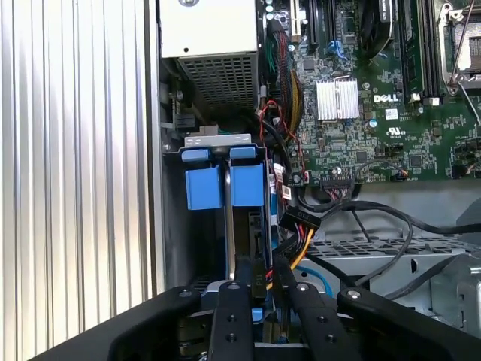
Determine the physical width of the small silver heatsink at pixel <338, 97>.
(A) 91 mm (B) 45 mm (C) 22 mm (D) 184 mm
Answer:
(B)
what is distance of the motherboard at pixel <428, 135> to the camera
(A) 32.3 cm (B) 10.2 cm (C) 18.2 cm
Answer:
(A)
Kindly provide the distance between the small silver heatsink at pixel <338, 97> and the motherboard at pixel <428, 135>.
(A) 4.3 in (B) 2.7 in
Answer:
(A)
